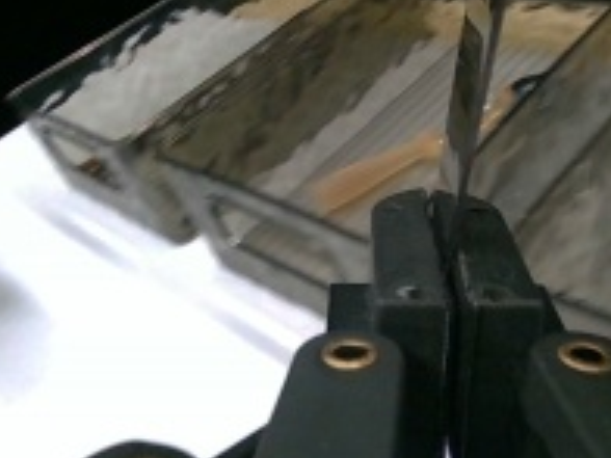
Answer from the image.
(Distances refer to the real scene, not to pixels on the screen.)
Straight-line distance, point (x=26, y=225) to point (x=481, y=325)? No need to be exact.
46 cm.
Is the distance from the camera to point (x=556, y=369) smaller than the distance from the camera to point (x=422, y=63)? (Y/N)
Y.
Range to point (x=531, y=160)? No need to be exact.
29 cm.
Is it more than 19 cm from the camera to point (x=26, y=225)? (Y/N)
Y.
